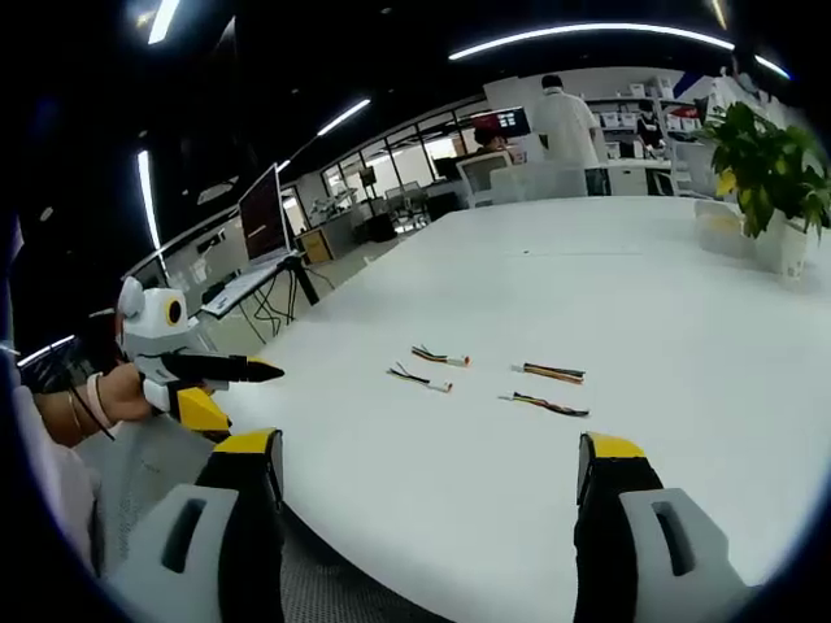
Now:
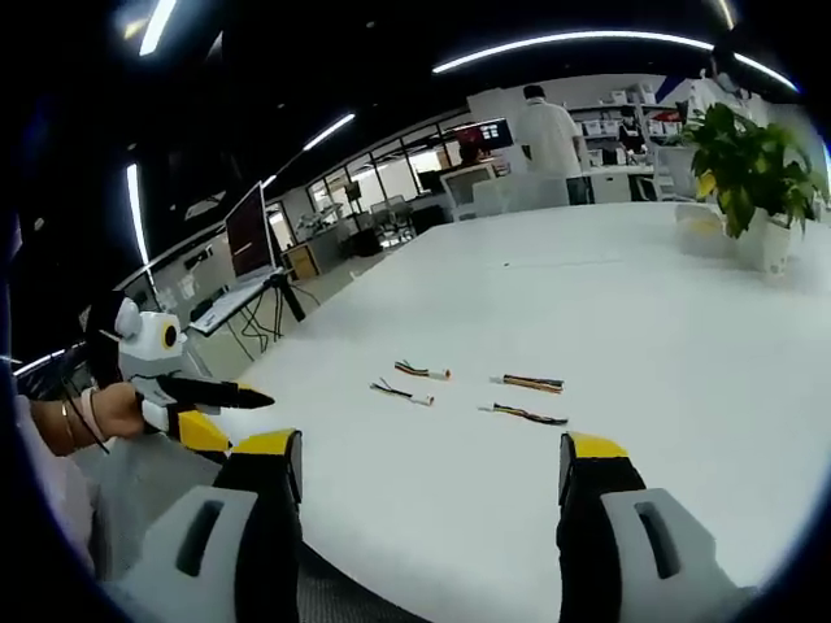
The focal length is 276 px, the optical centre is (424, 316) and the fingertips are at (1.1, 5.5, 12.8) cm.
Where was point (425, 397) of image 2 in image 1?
[443, 384]
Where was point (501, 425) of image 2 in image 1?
[521, 414]
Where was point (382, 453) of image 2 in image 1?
[397, 441]
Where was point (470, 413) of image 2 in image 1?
[489, 401]
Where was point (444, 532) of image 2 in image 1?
[458, 525]
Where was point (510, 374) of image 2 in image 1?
[531, 363]
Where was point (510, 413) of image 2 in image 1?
[531, 402]
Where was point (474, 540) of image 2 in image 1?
[489, 533]
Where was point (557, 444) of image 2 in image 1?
[576, 444]
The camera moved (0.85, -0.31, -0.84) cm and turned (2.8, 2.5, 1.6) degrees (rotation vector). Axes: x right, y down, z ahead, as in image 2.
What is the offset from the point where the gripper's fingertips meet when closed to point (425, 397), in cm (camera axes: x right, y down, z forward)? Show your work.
Same point in image 1: (443, 384)
Lens distortion: small
Without the rotation = (443, 384) rotated by (-2.8, -2.5, -1.6) degrees = (433, 398)
Parallax in x = 433 - 425 = 8 px, too small to triangulate
Estimated depth ≈ 31.4 cm
Right of the camera ≈ 0.1 cm
Down from the camera ≈ 9.6 cm
Offset = (right, down, depth) - fingertips = (0.1, 9.6, 31.4) - (1.1, 5.5, 12.8) = (-1.0, 4.1, 18.6) cm
Between the fingers? no
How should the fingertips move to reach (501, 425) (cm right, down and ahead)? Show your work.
Same point in image 1: (521, 414)
Lens distortion: too large to triangulate
Estimated depth ≈ 24.6 cm
Right of the camera ≈ 7.5 cm
Down from the camera ≈ 10.6 cm
Offset = (right, down, depth) - fingertips = (7.5, 10.6, 24.6) - (1.1, 5.5, 12.8) = (6.4, 5.1, 11.8) cm
Between the fingers? no
